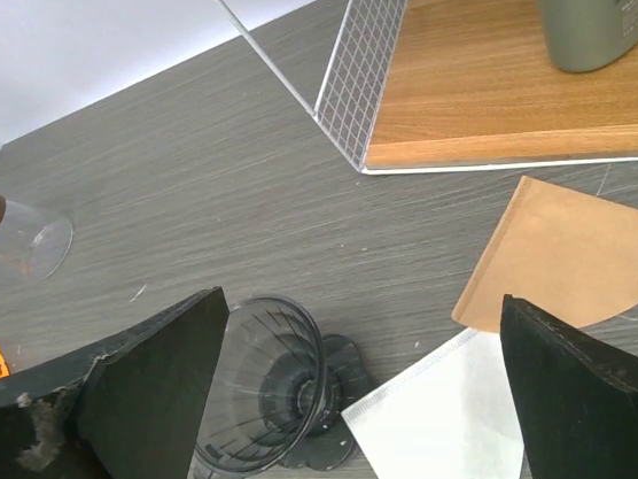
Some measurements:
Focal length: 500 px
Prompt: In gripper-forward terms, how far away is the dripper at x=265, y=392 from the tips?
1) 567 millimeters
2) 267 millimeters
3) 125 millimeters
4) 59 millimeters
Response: 4

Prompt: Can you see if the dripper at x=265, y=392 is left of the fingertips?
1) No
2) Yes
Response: 2

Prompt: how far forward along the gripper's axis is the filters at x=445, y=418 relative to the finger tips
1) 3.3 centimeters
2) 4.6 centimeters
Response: 1

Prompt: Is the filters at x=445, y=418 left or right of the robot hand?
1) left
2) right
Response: 2

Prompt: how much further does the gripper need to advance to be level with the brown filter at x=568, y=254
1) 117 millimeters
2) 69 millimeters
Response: 1

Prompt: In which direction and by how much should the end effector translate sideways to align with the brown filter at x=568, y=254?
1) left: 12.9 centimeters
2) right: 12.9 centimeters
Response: 2

